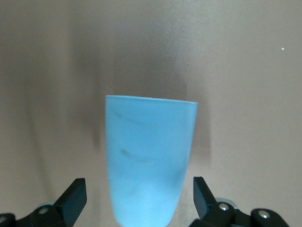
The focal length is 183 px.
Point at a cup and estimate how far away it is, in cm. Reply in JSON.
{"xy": [148, 151], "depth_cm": 14.5}
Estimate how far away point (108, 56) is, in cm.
19.2
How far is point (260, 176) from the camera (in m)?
0.186
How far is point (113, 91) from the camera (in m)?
0.193
